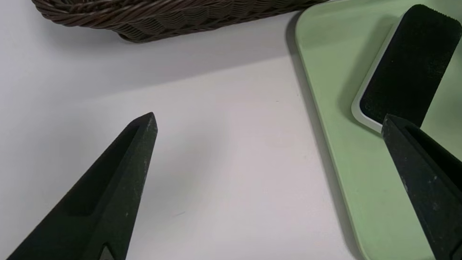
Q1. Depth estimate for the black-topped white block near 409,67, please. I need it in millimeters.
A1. It's about 277 millimeters away.

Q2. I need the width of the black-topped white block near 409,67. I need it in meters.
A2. It measures about 0.060 meters.

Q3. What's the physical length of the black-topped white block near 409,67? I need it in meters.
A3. Looks like 0.131 meters.

